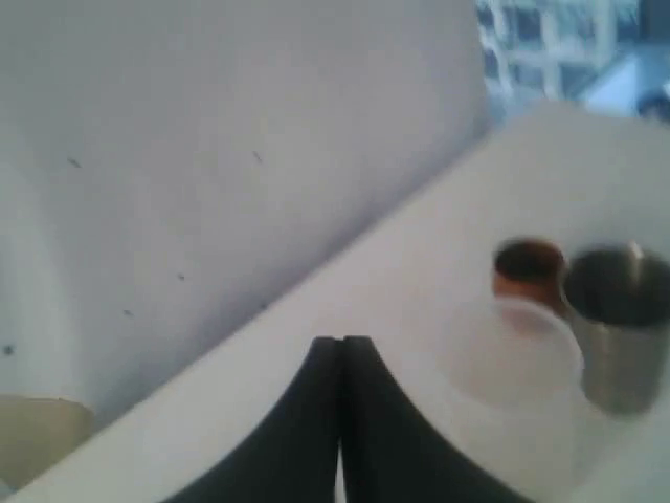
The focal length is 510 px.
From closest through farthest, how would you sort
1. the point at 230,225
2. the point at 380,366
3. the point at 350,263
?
the point at 380,366, the point at 230,225, the point at 350,263

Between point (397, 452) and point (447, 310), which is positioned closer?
point (397, 452)

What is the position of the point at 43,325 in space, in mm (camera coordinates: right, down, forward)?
(-298, 99, 535)

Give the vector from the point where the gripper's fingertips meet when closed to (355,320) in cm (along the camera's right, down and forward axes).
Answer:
(2.6, 8.3, 52.7)

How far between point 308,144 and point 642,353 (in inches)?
16.80

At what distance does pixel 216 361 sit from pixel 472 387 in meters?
0.32

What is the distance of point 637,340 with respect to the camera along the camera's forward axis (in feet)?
1.28

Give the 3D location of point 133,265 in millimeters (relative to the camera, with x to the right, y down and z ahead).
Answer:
(-220, 41, 570)

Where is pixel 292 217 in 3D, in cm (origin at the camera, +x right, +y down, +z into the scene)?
(-5.4, -1.5, 68.1)

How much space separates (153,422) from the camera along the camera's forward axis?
60.8 cm

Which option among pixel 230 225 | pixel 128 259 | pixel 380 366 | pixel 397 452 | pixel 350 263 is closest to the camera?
pixel 397 452

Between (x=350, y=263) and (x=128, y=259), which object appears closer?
(x=128, y=259)

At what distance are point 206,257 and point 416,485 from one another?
583mm

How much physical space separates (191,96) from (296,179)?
0.17m

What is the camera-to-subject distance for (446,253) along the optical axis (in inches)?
27.47

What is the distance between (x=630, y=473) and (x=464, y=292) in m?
0.25

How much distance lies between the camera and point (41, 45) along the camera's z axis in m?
0.46

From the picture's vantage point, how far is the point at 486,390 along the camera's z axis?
519mm

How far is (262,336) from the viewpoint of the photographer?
669mm

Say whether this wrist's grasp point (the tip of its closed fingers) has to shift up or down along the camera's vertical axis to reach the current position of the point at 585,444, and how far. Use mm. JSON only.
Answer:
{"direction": "down", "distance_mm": 156}

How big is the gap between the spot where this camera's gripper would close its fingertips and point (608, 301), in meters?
0.42

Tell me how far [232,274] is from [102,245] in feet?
0.54

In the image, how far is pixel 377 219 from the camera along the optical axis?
2.576 ft

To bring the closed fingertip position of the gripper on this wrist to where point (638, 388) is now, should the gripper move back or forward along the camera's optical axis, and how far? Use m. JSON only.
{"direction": "forward", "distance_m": 0.310}

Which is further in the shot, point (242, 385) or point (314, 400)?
point (242, 385)

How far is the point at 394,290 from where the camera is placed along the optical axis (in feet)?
2.19

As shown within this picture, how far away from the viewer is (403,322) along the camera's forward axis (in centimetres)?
62.3
